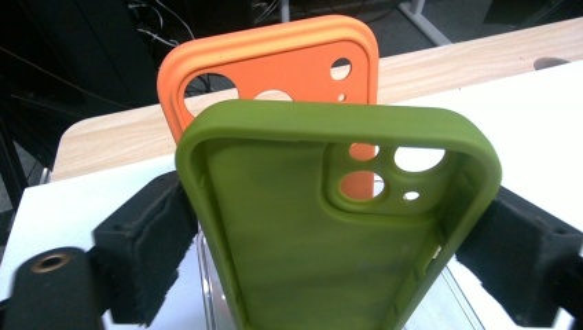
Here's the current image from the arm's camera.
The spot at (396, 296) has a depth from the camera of 11.1 centimeters.
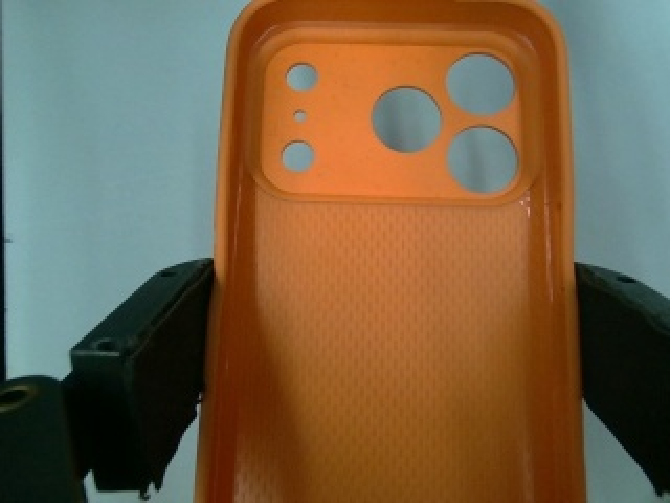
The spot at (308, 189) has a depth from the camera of 9.3 centimeters.
